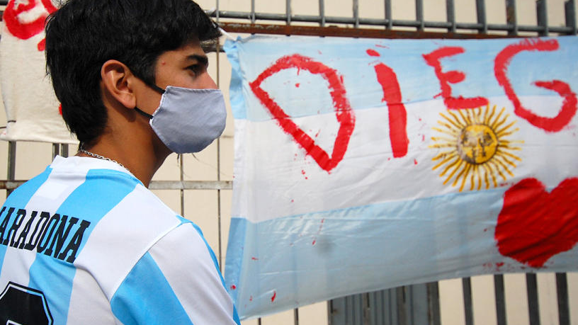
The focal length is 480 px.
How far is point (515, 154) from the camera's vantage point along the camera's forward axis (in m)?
2.62

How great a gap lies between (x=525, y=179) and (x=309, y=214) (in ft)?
4.01

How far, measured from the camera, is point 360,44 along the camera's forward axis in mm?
2680

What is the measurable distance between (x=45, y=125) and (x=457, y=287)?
3988 millimetres

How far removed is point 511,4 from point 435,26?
1.82 feet

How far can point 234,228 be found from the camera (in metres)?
2.42

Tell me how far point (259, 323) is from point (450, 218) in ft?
3.82

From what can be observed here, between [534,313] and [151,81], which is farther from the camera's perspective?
[534,313]

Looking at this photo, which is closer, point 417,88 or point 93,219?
point 93,219

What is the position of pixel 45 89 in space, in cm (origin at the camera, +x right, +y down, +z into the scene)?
(-124, -37, 246)

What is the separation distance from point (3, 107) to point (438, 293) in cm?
409

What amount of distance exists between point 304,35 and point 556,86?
1.48 m

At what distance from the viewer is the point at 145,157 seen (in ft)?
3.24

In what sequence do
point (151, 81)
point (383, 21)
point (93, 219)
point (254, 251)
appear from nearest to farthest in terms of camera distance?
point (93, 219)
point (151, 81)
point (254, 251)
point (383, 21)

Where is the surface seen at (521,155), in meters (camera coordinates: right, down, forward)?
(1.29, -0.04, 2.62)

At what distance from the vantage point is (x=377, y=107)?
2.58 metres

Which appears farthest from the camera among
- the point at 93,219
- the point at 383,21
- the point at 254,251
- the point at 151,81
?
the point at 383,21

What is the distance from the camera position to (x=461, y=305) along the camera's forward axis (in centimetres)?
473

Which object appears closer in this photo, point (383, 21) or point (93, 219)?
point (93, 219)

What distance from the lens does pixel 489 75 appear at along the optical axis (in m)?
2.71

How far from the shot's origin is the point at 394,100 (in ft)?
8.54

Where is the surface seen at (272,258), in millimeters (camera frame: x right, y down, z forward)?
(-84, 484, 2401)

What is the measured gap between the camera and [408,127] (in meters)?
2.57
